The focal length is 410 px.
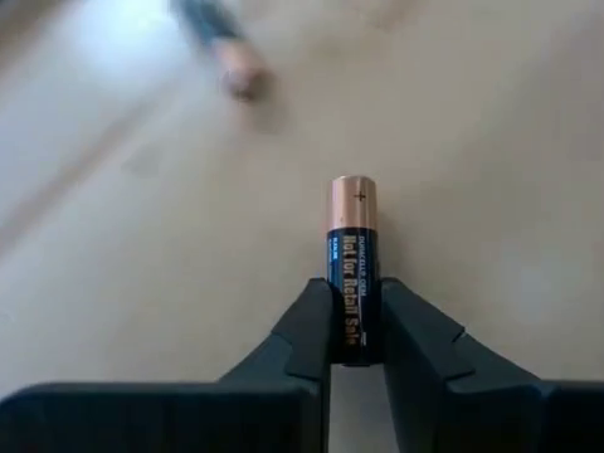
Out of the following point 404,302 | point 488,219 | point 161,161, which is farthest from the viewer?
point 161,161

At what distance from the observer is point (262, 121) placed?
0.130 meters

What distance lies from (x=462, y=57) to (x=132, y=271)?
121 millimetres

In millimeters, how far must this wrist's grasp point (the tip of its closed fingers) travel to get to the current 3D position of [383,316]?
18

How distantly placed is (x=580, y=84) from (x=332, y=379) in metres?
0.113

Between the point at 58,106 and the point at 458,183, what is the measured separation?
0.135 meters

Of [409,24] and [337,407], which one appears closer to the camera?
[337,407]

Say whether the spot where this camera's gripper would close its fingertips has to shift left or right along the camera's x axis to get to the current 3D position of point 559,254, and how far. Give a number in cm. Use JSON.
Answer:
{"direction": "right", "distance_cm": 5.3}

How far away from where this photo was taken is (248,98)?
0.438ft

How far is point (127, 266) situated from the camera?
0.399ft

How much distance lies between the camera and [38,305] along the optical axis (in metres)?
0.122

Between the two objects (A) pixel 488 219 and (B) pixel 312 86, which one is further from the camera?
(B) pixel 312 86

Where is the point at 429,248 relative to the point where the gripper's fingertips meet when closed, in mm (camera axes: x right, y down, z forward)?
(19, -14, 1)

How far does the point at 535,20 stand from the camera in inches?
5.01

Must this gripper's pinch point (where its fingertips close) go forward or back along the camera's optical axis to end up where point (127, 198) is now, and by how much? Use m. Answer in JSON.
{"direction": "forward", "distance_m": 0.020}

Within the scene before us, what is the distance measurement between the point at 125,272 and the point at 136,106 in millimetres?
57

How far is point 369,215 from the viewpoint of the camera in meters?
0.100

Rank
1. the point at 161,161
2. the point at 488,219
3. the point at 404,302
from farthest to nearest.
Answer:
1. the point at 161,161
2. the point at 488,219
3. the point at 404,302

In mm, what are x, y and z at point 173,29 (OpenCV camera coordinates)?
(-46, -70, 147)

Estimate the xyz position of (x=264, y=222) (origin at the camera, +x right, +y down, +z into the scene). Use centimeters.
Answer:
(-1.1, -0.1, 11.9)

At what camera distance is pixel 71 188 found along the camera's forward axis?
0.435ft

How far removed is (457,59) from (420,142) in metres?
0.032

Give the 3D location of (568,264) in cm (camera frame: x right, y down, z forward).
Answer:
(7.0, 1.0, 10.3)

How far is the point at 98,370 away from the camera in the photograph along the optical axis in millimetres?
113

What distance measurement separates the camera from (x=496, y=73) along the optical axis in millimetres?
123

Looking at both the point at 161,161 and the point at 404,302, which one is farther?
the point at 161,161
